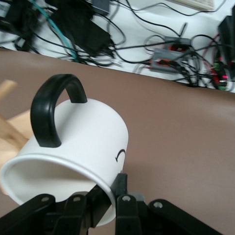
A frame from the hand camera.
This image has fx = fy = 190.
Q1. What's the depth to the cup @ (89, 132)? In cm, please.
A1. 15.1

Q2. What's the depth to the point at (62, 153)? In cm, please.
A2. 12.8

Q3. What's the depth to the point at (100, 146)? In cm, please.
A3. 14.6

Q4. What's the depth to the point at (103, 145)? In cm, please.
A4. 14.9

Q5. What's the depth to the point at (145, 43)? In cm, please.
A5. 63.3

